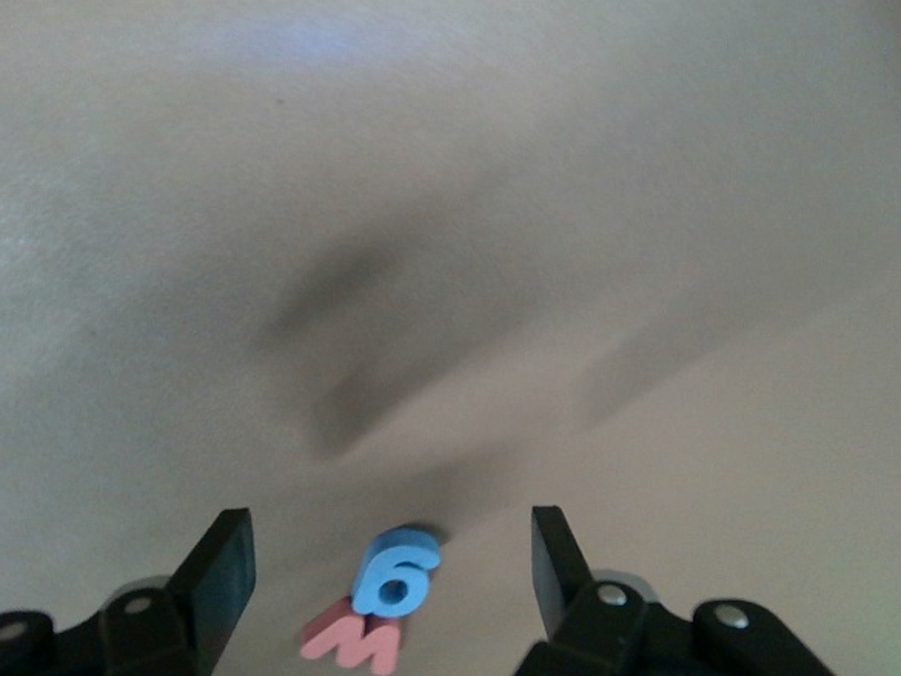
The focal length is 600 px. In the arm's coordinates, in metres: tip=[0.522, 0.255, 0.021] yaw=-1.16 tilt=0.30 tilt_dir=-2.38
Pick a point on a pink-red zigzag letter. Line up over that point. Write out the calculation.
Pink-red zigzag letter: at (361, 638)
Going straight down, the gripper lands at: (387, 465)
Gap right in the picture ≈ -0.012 m
Gap up in the picture ≈ -0.068 m
Picture right, in the arm's axes = (cos(yaw), sin(yaw)) = (cos(-1.16), sin(-1.16)) = (0.399, -0.917)
Picture up, in the arm's axes = (-sin(yaw), cos(yaw)) = (0.917, 0.399)
Move = gap right × picture right + gap up × picture up = -0.012 × (0.399, -0.917) + (-0.068) × (0.917, 0.399) = (-0.067, -0.016) m
New position = tip + move = (0.522, 0.255) + (-0.067, -0.016) = (0.455, 0.239) m
Distance to move = √((-0.067)² + (-0.016)²) = 0.069 m
Lined up already (within 0.02 m)? 0.069 ≥ 0.02, so no
